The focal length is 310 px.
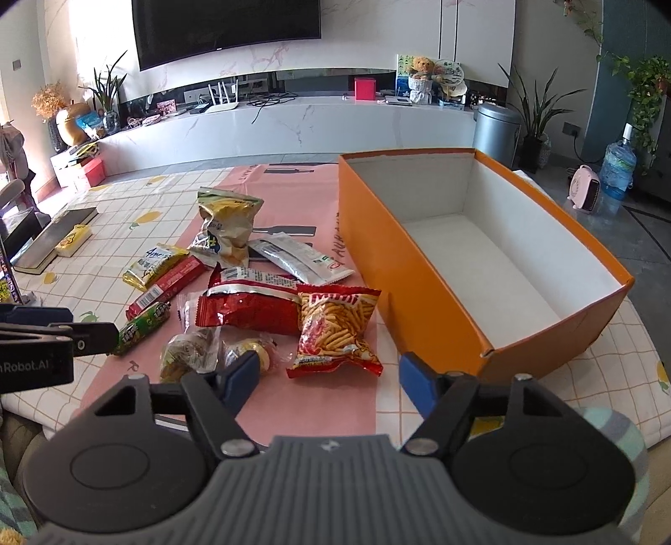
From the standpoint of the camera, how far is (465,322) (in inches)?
6.95

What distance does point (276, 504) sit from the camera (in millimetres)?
39

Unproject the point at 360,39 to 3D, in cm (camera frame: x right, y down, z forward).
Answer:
(16.7, -142.3, 143.2)

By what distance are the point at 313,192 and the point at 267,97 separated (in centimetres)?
161.0

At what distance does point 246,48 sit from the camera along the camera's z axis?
58.21 inches

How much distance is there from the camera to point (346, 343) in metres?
0.260

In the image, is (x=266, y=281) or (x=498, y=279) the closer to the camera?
(x=266, y=281)

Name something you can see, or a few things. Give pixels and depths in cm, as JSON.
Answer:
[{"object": "empty orange box", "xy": [398, 268], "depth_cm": 26.3}, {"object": "stick-snack bag", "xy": [336, 331], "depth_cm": 26.4}]

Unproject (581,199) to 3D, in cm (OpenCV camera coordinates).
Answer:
(137.5, -46.0, 128.9)

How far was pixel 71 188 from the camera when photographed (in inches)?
68.04

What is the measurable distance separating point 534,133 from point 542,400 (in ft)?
7.079

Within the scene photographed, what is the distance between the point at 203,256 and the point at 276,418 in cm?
24.6

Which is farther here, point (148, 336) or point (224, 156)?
point (224, 156)

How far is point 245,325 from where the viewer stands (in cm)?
28.3

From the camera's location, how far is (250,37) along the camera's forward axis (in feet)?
4.482

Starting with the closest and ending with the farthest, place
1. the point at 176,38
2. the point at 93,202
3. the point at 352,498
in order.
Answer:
the point at 352,498, the point at 93,202, the point at 176,38

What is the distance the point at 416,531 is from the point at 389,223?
245mm

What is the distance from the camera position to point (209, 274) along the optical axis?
1.253 ft
